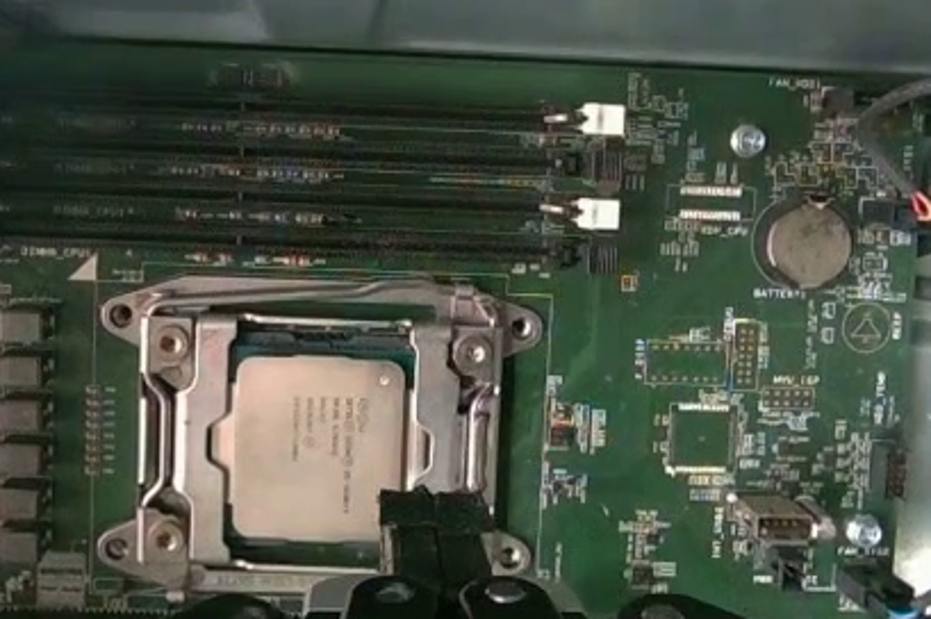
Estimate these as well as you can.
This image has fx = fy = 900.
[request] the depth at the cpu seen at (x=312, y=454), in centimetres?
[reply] 21 cm
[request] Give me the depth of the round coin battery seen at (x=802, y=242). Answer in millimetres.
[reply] 214 mm
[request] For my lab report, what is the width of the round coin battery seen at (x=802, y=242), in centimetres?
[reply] 2 cm
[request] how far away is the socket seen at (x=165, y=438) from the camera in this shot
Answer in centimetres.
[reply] 21 cm
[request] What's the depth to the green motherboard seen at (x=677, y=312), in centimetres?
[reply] 22 cm
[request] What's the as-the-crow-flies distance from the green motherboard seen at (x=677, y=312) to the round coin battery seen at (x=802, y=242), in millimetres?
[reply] 34 mm
